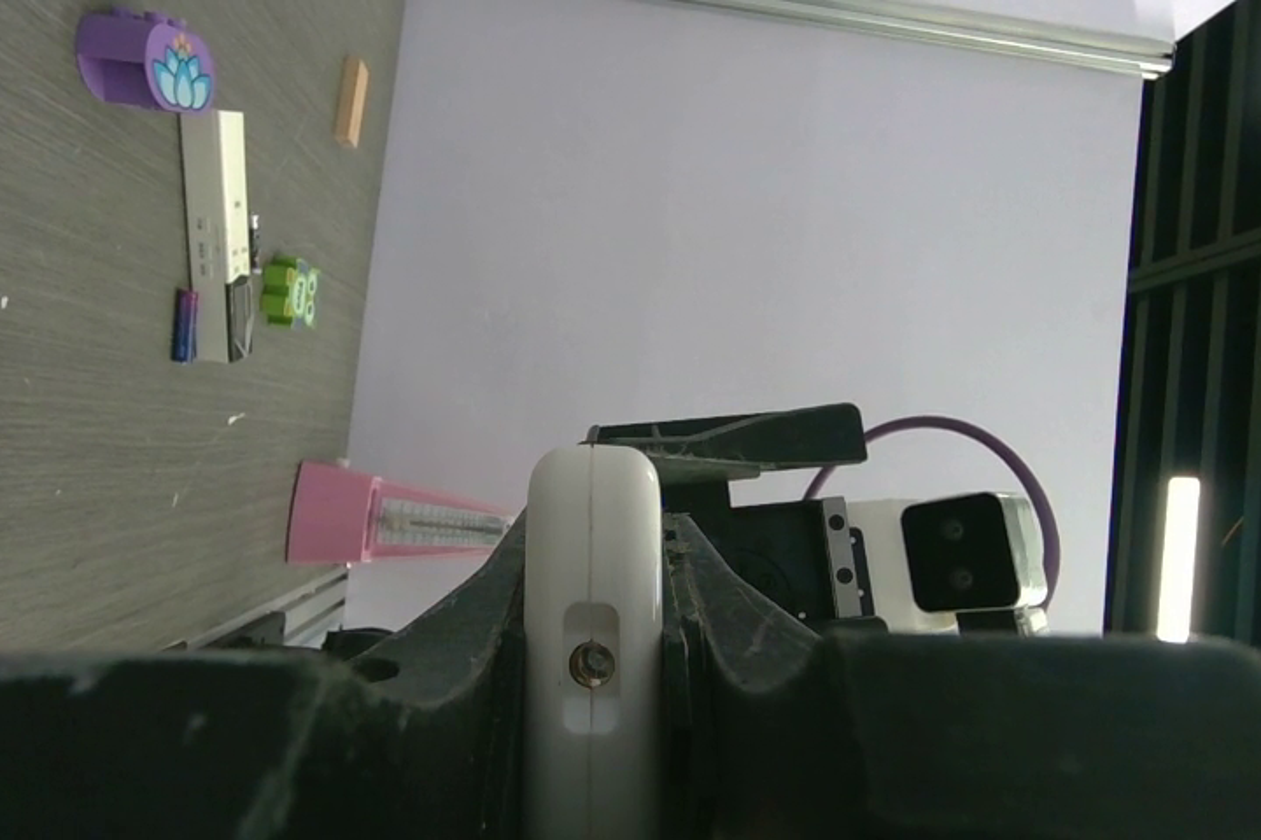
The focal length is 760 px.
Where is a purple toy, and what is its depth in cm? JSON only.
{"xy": [146, 65], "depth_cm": 34.4}
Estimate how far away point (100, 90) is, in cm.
35.7
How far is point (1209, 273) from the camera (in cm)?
221.0
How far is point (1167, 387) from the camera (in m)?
2.295
